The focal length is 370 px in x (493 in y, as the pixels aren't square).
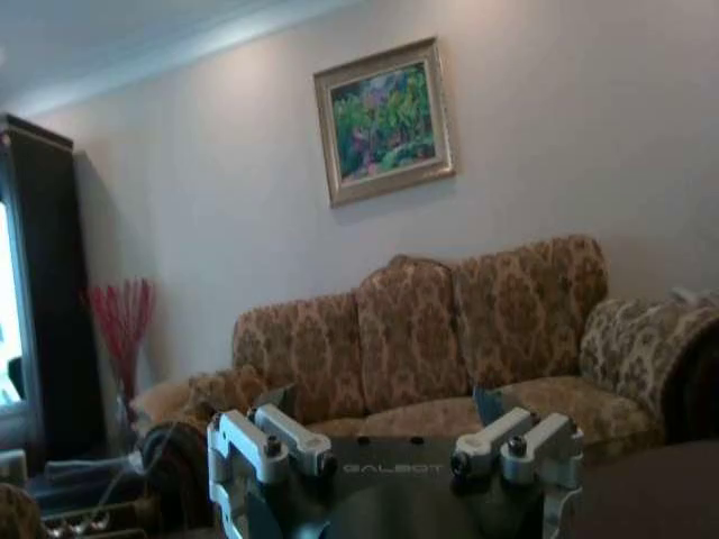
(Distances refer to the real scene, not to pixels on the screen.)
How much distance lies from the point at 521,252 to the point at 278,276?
143.5 centimetres

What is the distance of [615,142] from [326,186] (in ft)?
5.513

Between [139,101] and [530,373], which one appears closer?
[530,373]

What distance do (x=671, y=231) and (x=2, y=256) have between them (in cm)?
385.9

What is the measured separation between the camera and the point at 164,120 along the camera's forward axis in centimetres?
246.3

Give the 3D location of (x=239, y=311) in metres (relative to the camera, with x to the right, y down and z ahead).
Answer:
(-0.798, 0.168, 2.352)

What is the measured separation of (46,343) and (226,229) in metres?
1.154

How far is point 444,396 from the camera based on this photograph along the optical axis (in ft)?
5.917

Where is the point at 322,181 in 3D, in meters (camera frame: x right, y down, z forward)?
(-0.256, -0.449, 2.296)

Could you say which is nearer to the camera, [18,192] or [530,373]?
[530,373]

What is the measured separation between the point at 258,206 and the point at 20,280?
4.512 ft

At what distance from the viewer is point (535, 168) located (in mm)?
2121

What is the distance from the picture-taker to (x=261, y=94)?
2362 millimetres

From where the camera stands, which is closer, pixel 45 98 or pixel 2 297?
pixel 2 297

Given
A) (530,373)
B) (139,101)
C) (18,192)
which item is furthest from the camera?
(139,101)

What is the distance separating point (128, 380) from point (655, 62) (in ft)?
11.208

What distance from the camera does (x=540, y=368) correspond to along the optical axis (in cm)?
173.7

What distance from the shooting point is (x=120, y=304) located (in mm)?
2369

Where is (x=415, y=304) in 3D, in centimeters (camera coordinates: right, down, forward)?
(27.0, 11.1, 193.1)

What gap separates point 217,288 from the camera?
2.381 metres

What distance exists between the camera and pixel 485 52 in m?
2.166

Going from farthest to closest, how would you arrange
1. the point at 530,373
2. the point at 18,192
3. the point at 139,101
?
the point at 139,101, the point at 18,192, the point at 530,373

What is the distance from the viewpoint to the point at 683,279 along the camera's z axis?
1.993 metres
